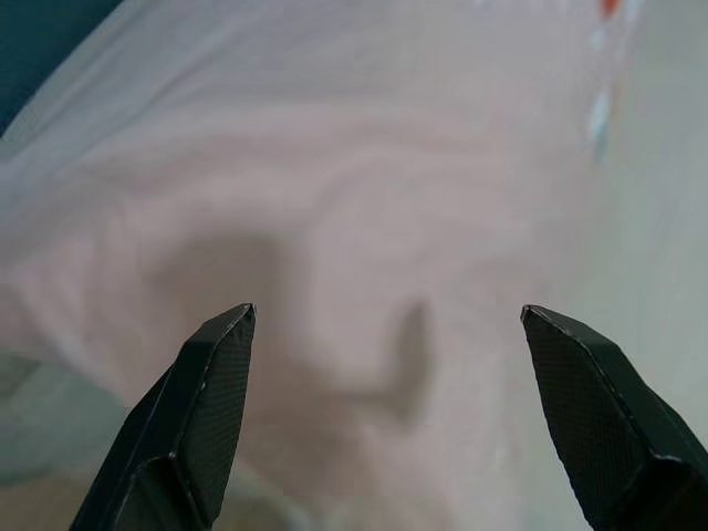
(1) Pixel (608, 502) closer than 5 cm to the lens? Return a boolean.
Solution: False
(2) What is the depth value of pixel (146, 470), in cm? Leave out the unit.
Solution: 6.5
(3) Estimate the distance between the camera and pixel (110, 68). [cm] Leave out the unit.
Solution: 24.3
(4) Compare the depth of pixel (405, 437) and pixel (605, 353). Which is farther?
Solution: pixel (405, 437)
(5) How far is pixel (608, 502) away from pixel (595, 511), in cm? Leave out the unit.
Solution: 0.6
(6) Please determine how far apart pixel (110, 68) and pixel (146, 470) are. [cm] Leave out the unit.
Solution: 24.5
(7) What's the z-distance of pixel (582, 392) from the camera, in cm? Leave out the unit.
Solution: 8.5
